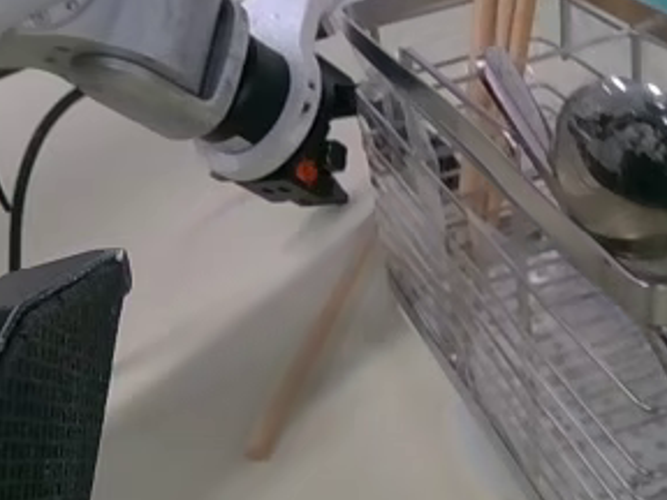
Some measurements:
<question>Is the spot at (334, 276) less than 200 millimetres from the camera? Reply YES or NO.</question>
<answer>NO.</answer>
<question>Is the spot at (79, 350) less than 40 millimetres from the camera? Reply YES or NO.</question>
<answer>NO.</answer>
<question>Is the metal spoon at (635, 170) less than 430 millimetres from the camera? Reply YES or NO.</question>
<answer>YES.</answer>
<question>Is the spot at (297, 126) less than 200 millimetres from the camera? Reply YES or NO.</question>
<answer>NO.</answer>
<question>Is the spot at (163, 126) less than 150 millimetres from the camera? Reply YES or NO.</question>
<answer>NO.</answer>
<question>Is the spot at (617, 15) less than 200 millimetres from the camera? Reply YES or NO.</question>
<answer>NO.</answer>
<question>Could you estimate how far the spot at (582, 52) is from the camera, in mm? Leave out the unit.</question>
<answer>335</answer>
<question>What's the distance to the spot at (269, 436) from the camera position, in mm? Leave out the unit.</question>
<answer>361</answer>
